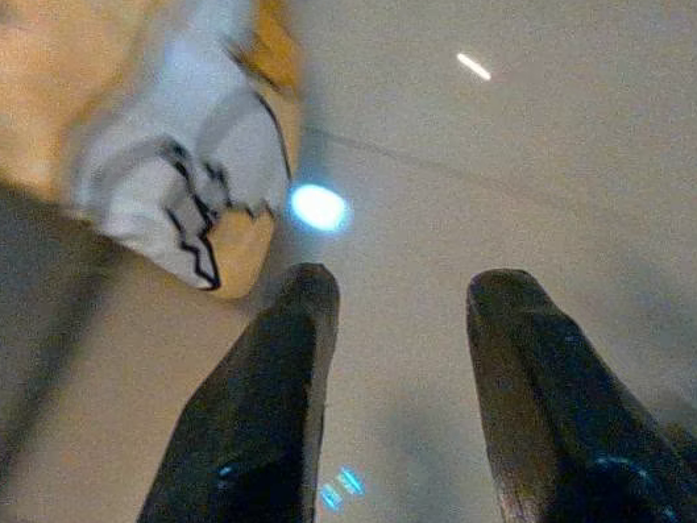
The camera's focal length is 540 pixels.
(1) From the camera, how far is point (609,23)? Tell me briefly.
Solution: Around 923mm.
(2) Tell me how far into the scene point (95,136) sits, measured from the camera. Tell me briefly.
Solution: Approximately 347mm.
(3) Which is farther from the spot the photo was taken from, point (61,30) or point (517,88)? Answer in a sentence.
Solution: The farther one is point (517,88).
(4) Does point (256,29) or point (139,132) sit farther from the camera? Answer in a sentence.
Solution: Point (256,29), it's more distant.
